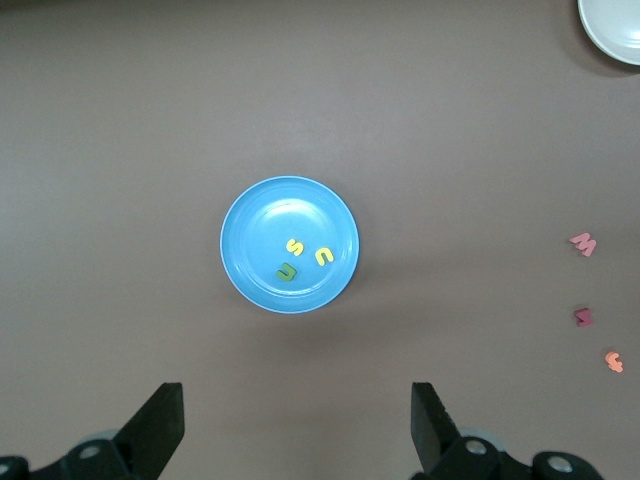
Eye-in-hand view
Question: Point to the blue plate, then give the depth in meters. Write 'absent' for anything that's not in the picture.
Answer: <250, 288>, 0.57 m

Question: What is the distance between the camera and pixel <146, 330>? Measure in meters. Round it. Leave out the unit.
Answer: 0.60

